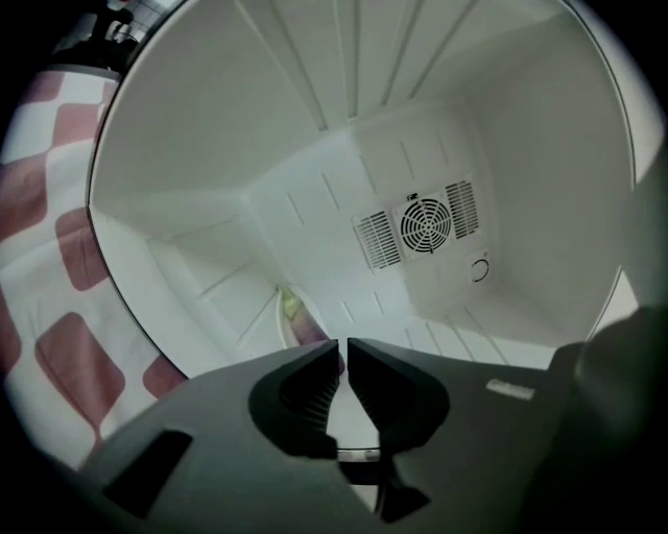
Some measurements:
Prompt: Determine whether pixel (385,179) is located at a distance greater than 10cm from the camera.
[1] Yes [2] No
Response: [1]

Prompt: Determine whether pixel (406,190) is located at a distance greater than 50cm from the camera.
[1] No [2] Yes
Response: [1]

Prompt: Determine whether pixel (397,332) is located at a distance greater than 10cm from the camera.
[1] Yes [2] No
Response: [1]

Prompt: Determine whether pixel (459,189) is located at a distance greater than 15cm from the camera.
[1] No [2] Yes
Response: [2]

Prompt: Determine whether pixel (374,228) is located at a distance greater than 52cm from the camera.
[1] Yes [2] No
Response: [2]

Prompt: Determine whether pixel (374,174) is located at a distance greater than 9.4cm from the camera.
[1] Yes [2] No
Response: [1]

